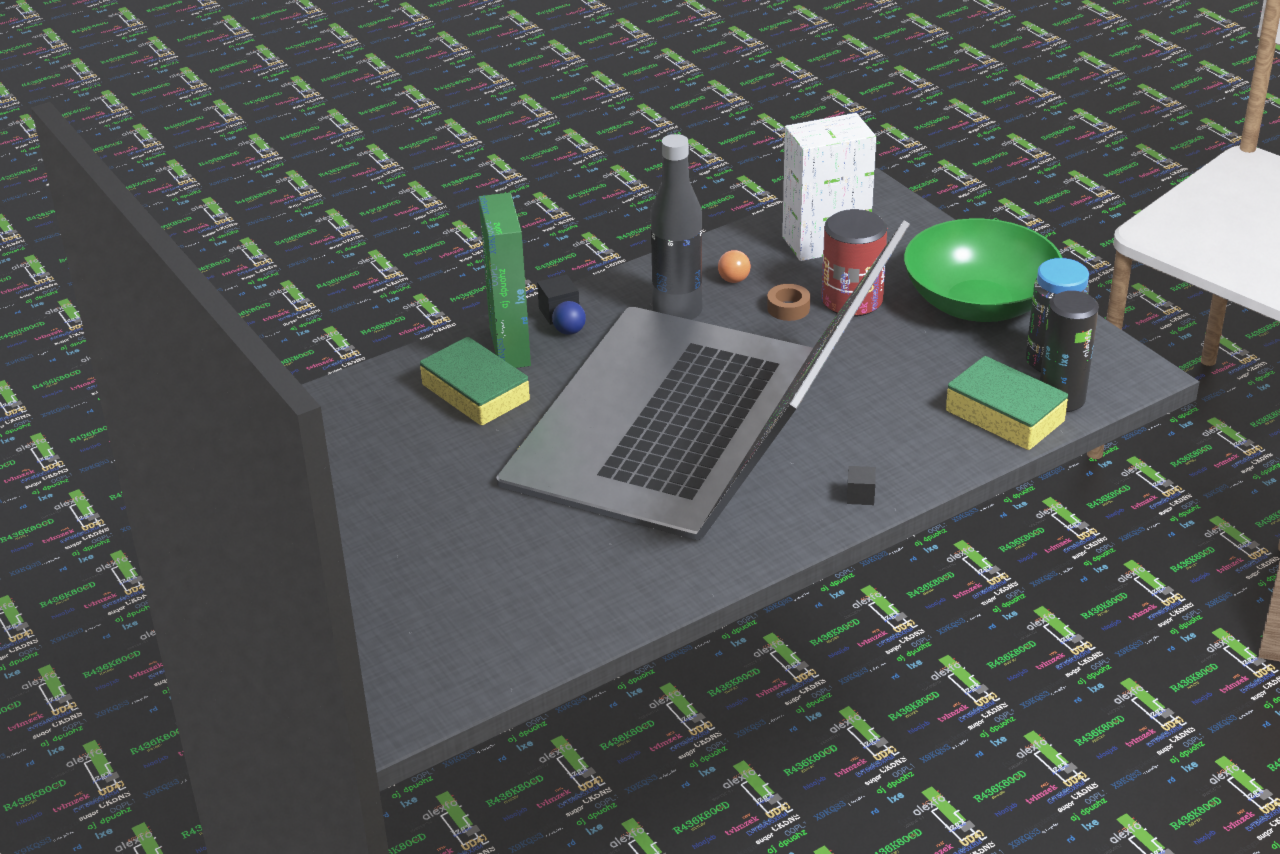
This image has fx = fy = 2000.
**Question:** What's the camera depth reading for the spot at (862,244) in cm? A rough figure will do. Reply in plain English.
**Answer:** In camera coordinates, the spot at (862,244) has a depth of 233 cm.

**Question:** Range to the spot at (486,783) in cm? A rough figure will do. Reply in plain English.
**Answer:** The spot at (486,783) sits 298 cm from the camera.

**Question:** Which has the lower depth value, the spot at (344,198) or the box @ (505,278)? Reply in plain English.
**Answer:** Looking at the spot at (344,198) and the box @ (505,278), what sits nearer the lens is the box @ (505,278).

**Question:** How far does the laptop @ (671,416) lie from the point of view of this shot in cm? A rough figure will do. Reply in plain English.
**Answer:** Measured from the camera, the laptop @ (671,416) is 223 cm away.

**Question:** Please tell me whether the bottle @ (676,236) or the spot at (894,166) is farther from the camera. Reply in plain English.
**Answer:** Of the bottle @ (676,236) and the spot at (894,166), the more distant from the viewpoint is the spot at (894,166).

